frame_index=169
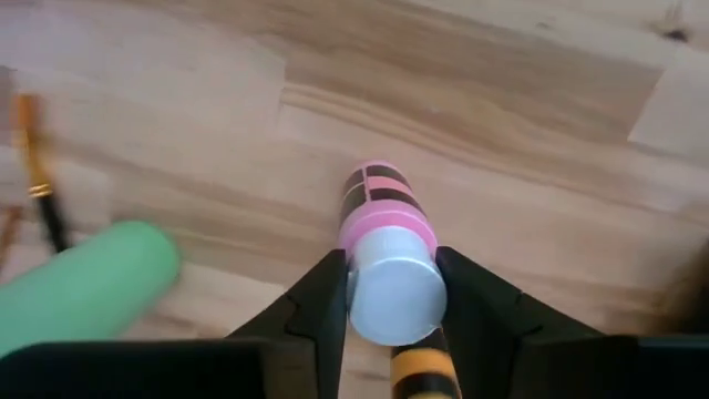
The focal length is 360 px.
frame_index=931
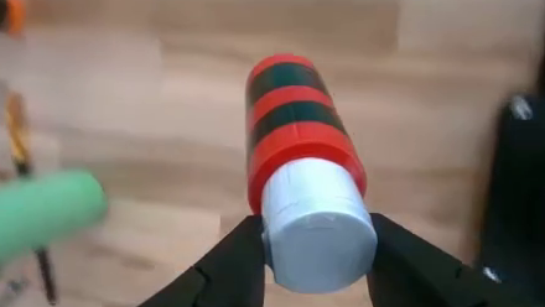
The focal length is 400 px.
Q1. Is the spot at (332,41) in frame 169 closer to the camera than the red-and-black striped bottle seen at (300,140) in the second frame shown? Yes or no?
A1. No.

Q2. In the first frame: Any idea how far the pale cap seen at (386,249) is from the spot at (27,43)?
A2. ~21.4 centimeters.

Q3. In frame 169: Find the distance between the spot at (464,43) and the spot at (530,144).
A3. ~5.9 centimeters.

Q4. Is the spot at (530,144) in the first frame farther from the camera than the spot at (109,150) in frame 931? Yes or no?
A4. No.

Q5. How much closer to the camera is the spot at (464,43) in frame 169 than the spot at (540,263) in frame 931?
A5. 7.0 centimeters.

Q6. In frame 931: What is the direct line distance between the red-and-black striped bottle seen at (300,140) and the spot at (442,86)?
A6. ~19.3 centimeters.

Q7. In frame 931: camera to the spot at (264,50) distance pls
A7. ~28.6 centimeters.

